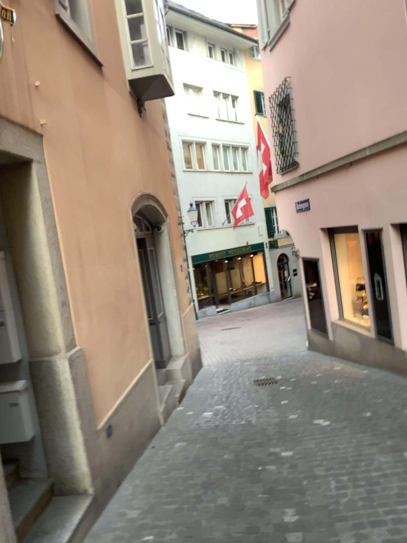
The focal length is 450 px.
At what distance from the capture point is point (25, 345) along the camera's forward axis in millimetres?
3270

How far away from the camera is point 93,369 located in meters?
3.67

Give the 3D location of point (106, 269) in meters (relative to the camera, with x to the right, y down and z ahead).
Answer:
(-0.92, 0.00, 4.19)

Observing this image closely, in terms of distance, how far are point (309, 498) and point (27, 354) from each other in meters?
2.28

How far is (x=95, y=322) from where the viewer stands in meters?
3.79

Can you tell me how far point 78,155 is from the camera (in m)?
3.88

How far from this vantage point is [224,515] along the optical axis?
9.98 feet

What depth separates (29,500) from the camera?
2973 millimetres

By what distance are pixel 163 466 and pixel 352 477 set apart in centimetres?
164

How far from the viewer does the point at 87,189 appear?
13.0 feet

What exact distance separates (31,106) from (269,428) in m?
3.78

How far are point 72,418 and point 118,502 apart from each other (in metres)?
0.82

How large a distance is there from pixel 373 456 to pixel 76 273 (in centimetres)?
288

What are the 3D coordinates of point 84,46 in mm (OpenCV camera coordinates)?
(-1196, -2233, 4465)

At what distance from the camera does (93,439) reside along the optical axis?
11.2 feet

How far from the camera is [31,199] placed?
121 inches

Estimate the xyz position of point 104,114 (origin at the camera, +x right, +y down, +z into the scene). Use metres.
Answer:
(-1.07, -1.65, 4.75)
